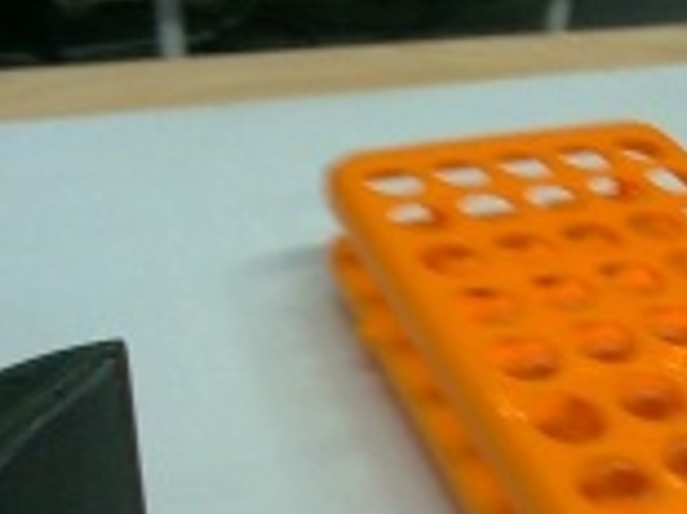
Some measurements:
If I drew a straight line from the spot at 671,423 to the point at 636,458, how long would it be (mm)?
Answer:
16
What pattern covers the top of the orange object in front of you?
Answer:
Rows of rounded holes
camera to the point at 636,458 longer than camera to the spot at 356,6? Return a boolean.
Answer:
false
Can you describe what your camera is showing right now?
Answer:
I see a bright orange item full of holes resting on a white surface, with a dark pointed shape at the lower left.
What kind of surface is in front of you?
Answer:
It's a flat white surface with a light tan, wood-like edge at the back.
